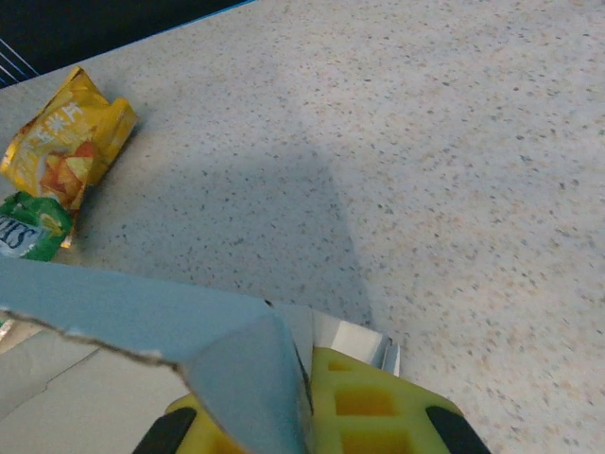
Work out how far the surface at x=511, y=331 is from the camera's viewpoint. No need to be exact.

Approx. 18 centimetres.

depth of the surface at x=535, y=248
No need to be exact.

Approx. 19 centimetres.

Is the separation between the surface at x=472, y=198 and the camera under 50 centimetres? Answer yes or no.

Yes.

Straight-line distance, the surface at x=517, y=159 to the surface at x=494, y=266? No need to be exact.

Approx. 7 centimetres.

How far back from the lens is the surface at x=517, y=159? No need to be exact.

Approx. 22 centimetres.

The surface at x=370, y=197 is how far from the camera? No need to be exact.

Approx. 24 centimetres.

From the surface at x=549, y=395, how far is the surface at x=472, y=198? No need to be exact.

Approx. 11 centimetres.

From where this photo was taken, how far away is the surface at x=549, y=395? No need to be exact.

Approx. 16 centimetres.

